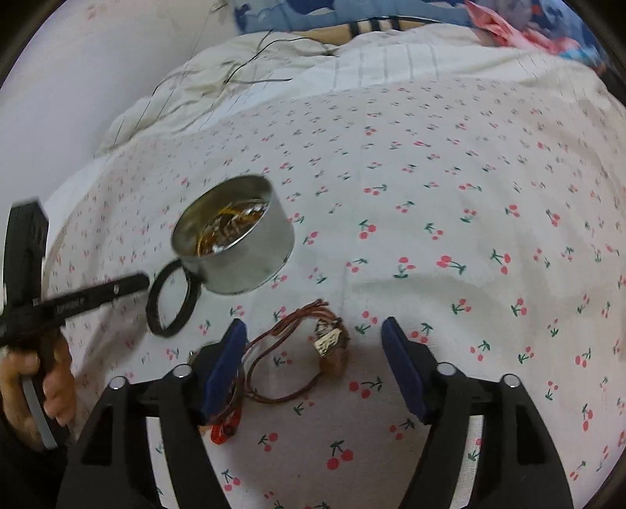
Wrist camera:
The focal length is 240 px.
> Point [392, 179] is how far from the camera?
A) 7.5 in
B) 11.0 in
A
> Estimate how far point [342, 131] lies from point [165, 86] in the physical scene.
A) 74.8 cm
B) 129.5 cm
A
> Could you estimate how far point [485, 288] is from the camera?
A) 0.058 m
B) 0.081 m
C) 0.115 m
C
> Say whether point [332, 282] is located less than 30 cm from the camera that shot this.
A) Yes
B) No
A
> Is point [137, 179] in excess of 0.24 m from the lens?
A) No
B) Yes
B
